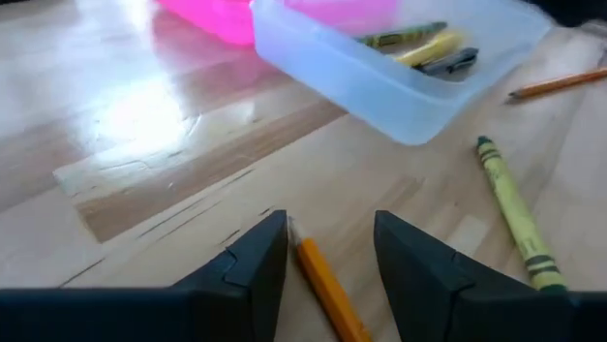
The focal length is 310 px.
Operator: Tell which is farther away: the spot at x=198, y=117 or the spot at x=257, y=261.
A. the spot at x=198, y=117
B. the spot at x=257, y=261
Robot: A.
Operator: how far away is the spot at x=23, y=310 from the camera in this shot
A. 2.9 inches
B. 1.4 inches
C. 0.6 inches
Robot: B.
Operator: Please report how much more distance separates the camera from the spot at x=456, y=132 than from the spot at x=500, y=276.
A. 4.4 inches
B. 2.4 inches
Robot: A.
Operator: If I'm looking through this camera, how far away is the spot at x=243, y=161?
A. 5.8 inches
B. 12.6 inches
Robot: A.
Operator: depth of the spot at x=76, y=182
A. 12.1 inches
B. 5.1 inches
C. 7.9 inches
Robot: B.
